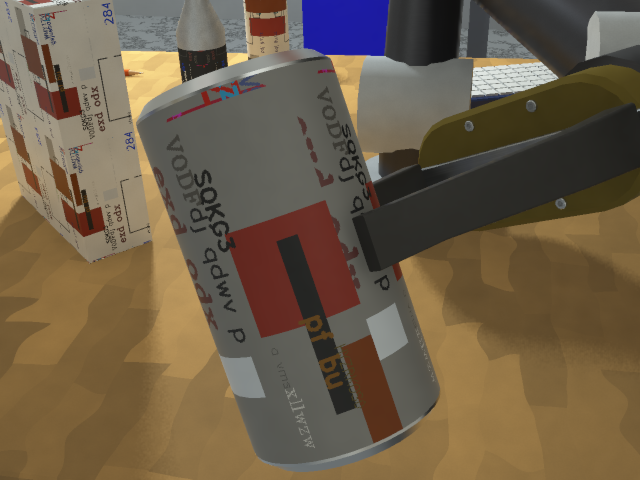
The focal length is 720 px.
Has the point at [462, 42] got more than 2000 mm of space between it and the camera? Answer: Yes
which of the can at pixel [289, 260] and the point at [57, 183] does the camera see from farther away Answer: The point at [57, 183]
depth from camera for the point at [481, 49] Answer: 3404 mm
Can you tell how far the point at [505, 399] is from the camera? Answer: 451 mm
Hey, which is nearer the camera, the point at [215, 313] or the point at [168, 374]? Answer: The point at [215, 313]
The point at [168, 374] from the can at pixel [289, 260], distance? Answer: 303 mm
